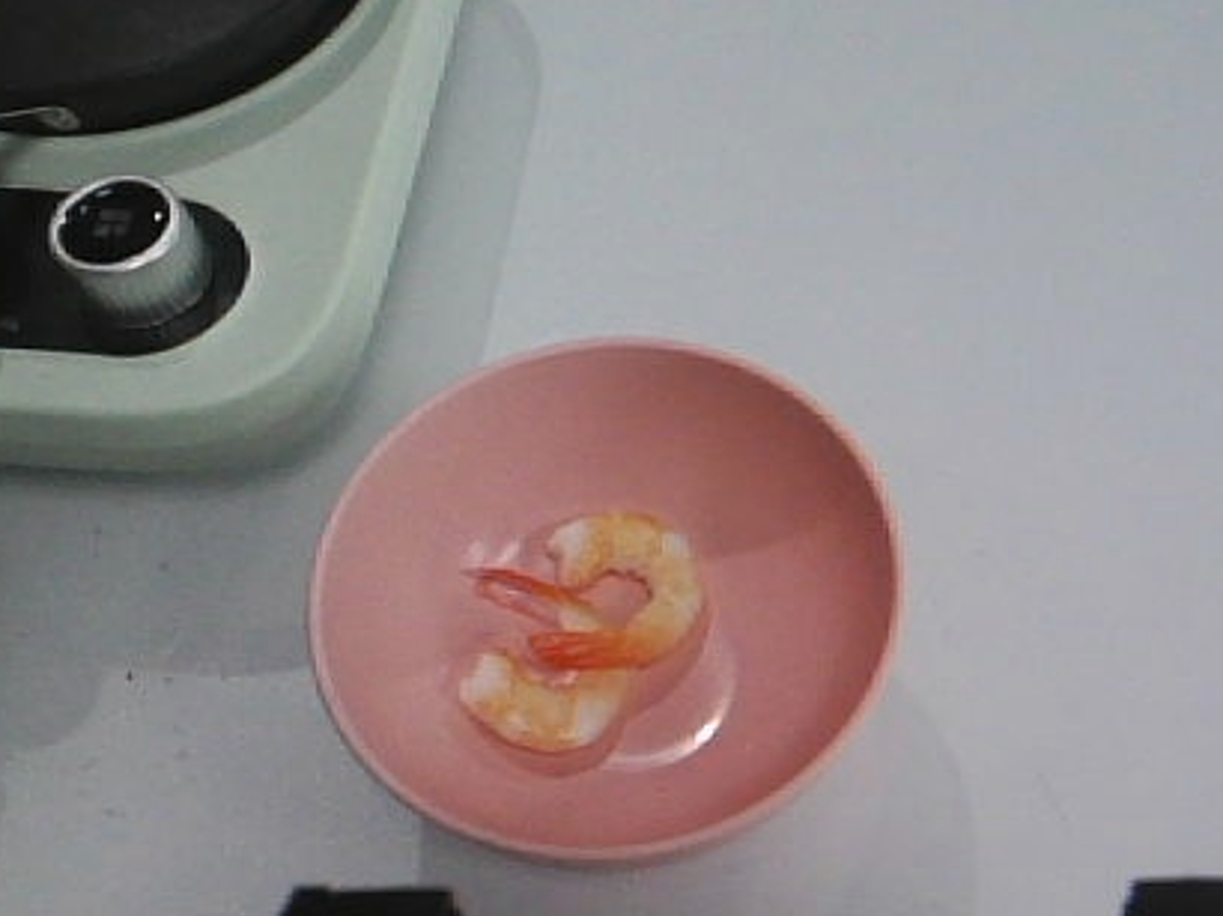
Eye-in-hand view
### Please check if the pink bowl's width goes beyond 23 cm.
no

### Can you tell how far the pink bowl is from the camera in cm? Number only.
37.1

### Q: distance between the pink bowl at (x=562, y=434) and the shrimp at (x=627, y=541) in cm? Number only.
3.2

